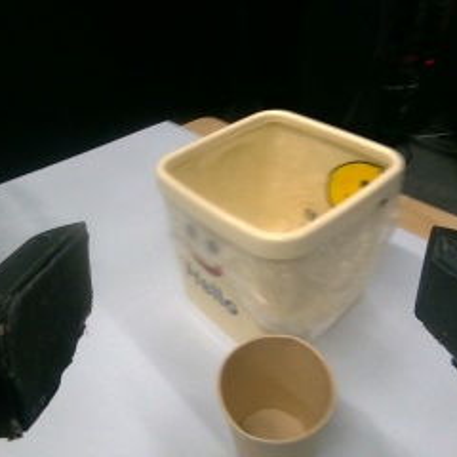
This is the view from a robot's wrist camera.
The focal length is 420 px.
**Question:** Pick farther or closer: relative to the camera, which way must the cup move to reach the bin @ (277,218)?
A) closer B) farther
**Answer:** B)

**Question:** Is the width of the bin @ (277,218) under 9 cm?
A) Yes B) No
**Answer:** B)

**Question:** If someone slid the cup over to the bin @ (277,218), would it travel up or down in the frame?
A) up B) down
**Answer:** A)

